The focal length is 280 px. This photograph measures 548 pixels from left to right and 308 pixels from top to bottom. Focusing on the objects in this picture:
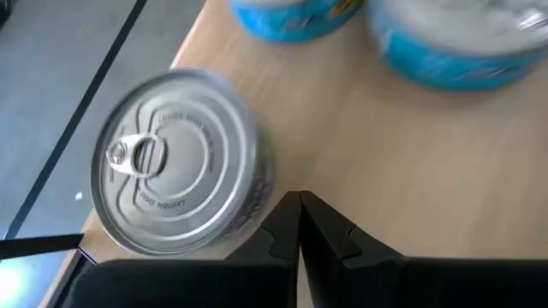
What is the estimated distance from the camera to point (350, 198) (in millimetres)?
127

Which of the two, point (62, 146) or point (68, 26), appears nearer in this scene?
point (62, 146)

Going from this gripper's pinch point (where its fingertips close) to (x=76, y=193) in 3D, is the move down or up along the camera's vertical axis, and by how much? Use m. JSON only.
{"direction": "down", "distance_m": 0.152}

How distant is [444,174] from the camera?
118mm

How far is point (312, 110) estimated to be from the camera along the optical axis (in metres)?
0.140

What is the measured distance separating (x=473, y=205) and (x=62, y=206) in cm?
160.2

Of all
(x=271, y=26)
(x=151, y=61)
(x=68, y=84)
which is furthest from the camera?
(x=68, y=84)

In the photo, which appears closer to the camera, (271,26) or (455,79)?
(455,79)

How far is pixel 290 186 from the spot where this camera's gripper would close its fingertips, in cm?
2.7

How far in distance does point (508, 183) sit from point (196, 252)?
0.468 feet

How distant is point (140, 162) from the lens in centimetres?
12.1

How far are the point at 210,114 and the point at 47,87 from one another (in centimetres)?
185.3

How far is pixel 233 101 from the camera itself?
0.114 meters

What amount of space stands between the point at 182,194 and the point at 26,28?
7.362ft

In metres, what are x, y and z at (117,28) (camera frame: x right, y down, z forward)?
(-0.807, -0.654, 1.403)

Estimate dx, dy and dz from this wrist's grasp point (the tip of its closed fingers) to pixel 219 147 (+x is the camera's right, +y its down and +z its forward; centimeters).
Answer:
(-3.3, -2.3, 0.3)

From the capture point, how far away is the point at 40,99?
147.7 centimetres

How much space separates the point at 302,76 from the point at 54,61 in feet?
6.206

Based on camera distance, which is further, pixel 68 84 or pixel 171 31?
pixel 68 84

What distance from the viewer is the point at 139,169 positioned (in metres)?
0.120

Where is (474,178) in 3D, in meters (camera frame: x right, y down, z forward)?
(0.083, 0.009, 0.115)

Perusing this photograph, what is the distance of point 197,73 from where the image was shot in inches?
4.70

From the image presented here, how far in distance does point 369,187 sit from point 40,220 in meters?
1.681

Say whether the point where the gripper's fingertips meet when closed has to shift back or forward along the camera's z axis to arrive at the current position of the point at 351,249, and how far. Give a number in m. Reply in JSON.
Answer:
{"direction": "back", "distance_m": 0.047}

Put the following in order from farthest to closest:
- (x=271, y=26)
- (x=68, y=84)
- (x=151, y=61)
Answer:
(x=68, y=84), (x=151, y=61), (x=271, y=26)

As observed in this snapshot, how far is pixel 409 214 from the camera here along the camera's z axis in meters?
0.119

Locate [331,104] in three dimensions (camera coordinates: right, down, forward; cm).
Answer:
(2.8, -2.6, 13.8)
